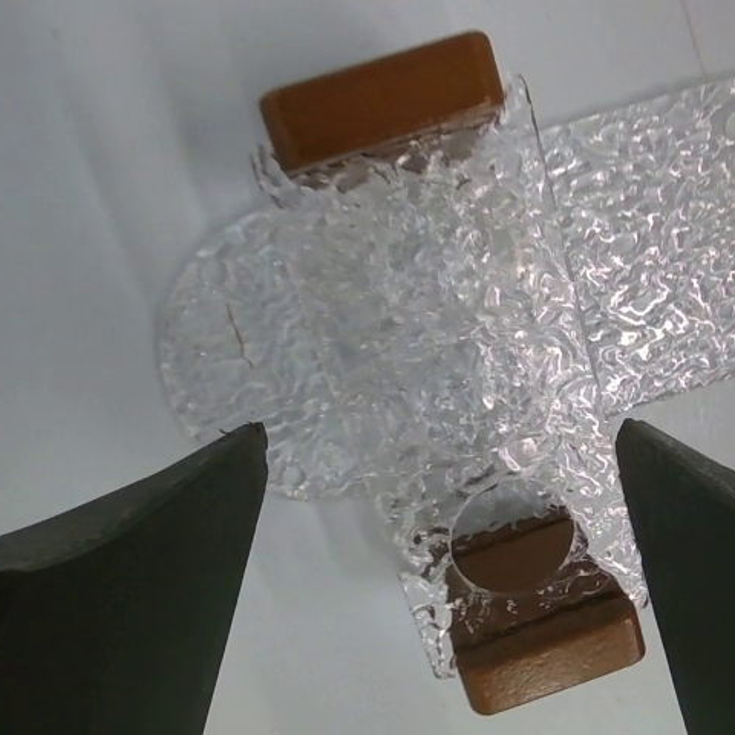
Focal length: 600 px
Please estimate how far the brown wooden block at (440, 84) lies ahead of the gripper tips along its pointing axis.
0.067 m ahead.

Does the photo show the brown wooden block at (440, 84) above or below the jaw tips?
The brown wooden block at (440, 84) appears above the jaw tips in the photo.

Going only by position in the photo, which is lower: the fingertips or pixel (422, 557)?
Pixel (422, 557) is lower in the photo.

